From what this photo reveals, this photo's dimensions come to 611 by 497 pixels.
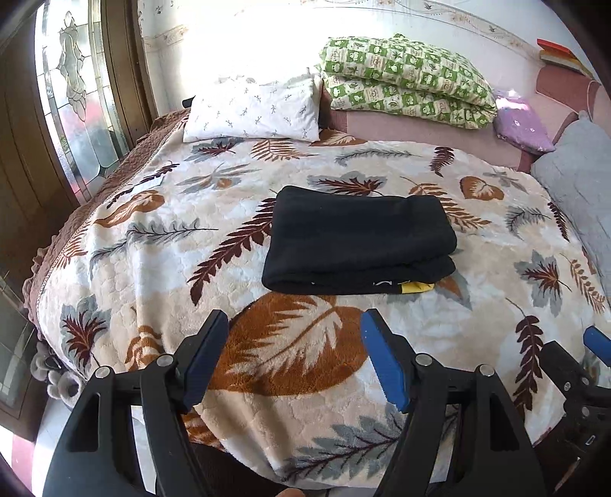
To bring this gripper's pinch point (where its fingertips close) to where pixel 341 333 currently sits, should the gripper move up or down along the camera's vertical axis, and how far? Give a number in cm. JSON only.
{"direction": "down", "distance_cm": 3.9}

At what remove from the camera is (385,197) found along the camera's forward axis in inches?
10.58

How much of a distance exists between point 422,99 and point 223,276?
2.057 feet

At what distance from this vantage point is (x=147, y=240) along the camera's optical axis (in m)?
0.295

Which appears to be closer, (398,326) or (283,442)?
(283,442)

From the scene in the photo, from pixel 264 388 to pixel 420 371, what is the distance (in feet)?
0.465

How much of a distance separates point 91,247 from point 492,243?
65.6 centimetres

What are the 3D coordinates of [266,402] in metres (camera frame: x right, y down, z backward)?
(-0.022, 0.121, -0.160)

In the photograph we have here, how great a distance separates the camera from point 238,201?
35.7 cm

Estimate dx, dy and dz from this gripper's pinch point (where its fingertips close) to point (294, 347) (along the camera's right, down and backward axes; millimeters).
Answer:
(1, 48, -61)

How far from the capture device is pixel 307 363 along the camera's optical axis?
18.1 cm

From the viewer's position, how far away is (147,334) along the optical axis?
0.188 meters

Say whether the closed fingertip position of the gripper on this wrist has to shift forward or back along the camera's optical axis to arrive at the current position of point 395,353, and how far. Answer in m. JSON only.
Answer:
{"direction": "back", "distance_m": 0.054}

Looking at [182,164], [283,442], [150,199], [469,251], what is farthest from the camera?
[182,164]

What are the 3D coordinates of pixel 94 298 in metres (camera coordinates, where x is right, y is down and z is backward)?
(-0.274, 0.064, -0.231)

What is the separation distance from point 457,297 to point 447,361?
8.3 cm

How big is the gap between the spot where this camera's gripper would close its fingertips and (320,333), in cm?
8.4

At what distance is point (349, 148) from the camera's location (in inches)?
21.41

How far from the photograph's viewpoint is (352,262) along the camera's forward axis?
0.213 meters

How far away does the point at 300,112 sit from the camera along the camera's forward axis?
20.97 inches

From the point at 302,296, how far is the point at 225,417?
13.6 cm

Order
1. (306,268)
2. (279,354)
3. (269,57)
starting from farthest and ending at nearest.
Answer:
(269,57)
(306,268)
(279,354)

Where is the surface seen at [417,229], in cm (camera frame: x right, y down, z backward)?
(13.3, -2.3, -22.9)

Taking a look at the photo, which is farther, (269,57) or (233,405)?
(269,57)

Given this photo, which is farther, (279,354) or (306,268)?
(306,268)

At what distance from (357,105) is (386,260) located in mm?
522

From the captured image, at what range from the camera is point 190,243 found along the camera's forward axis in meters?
0.294
